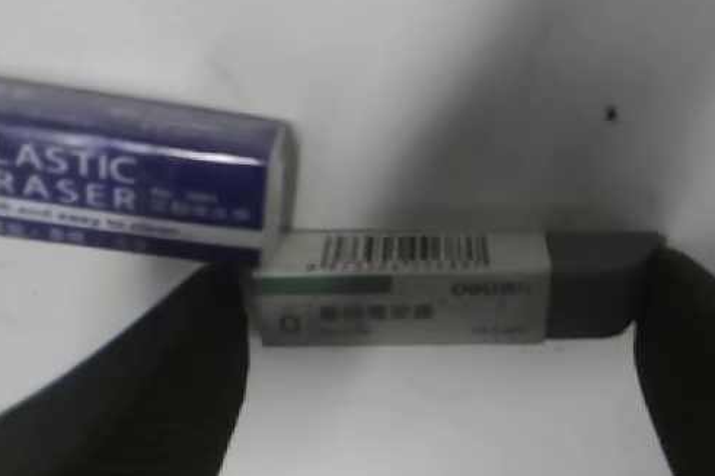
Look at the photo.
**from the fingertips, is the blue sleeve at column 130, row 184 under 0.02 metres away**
nope

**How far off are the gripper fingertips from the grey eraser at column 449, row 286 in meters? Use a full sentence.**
From the fingertips, the distance to the grey eraser at column 449, row 286 comes to 0.011 metres.

